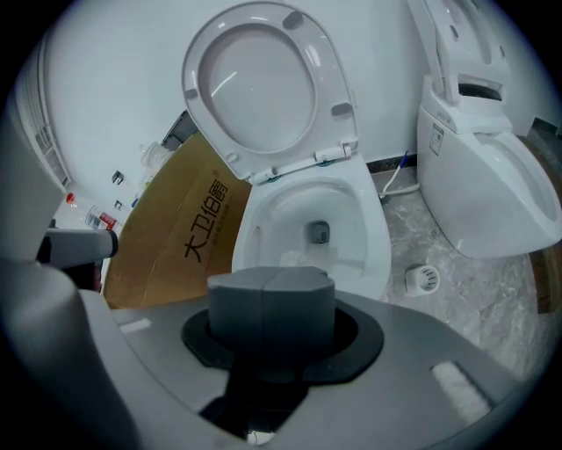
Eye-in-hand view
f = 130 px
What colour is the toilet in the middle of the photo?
White

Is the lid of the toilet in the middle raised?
Yes, the lid of the middle toilet is up.

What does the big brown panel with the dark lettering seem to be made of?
Cardboard

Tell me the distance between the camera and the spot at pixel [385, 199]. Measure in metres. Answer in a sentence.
The depth is 0.567 m.

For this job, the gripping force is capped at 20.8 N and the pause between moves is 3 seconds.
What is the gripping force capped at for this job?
The gripping force is capped at 20.8 N.

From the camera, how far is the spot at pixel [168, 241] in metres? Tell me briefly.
Depth: 0.329 m.

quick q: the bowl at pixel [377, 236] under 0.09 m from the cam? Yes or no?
no

